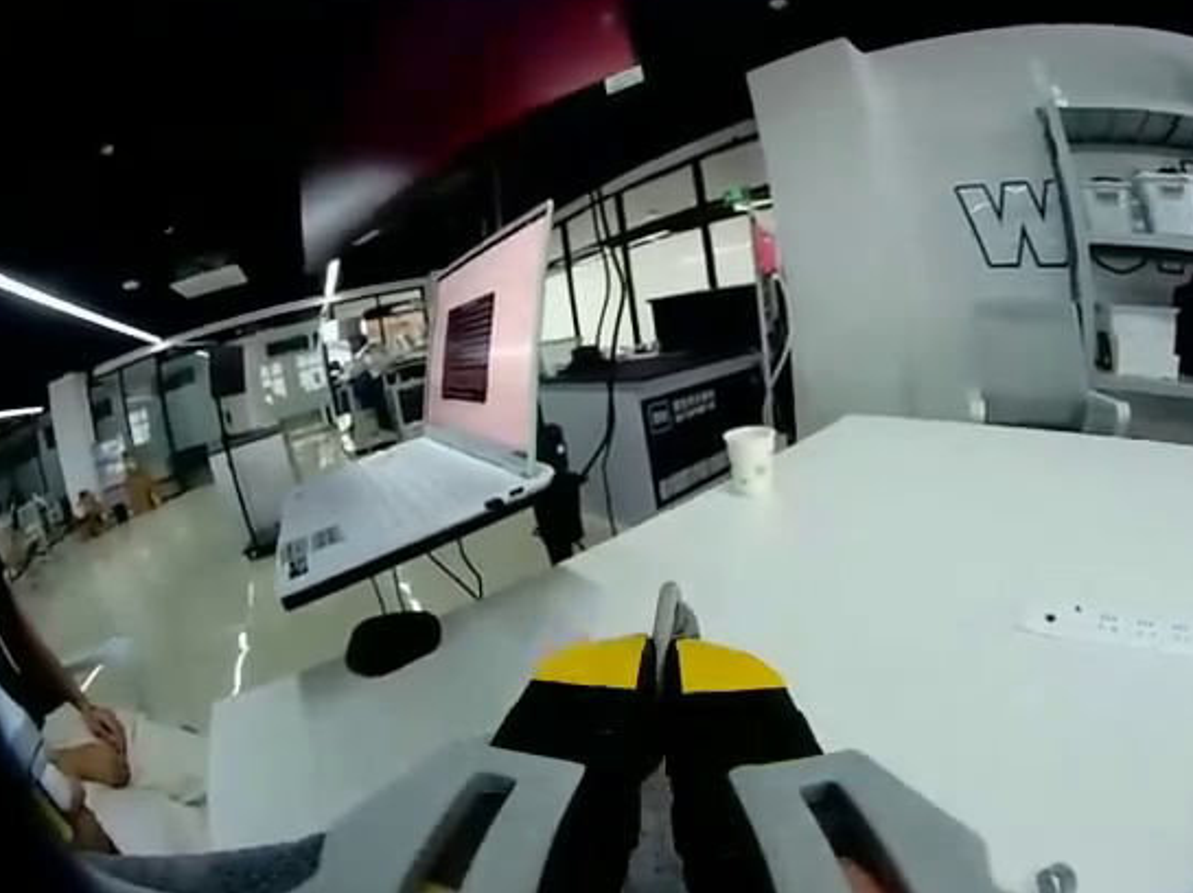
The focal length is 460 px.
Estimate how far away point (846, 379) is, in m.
2.371
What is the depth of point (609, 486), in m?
2.396
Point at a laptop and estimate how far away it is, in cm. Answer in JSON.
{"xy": [392, 504], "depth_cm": 37.5}
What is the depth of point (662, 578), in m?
0.446
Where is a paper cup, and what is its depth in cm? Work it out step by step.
Position in the image: (747, 443)
Edges: (748, 427), (748, 493)
Apparent size = 493 - 427 = 66 px
Actual size ≈ 9.0 cm
Distance = focal length * actual size / apparent size = 460 * 9.0 / 66 = 62.7 cm
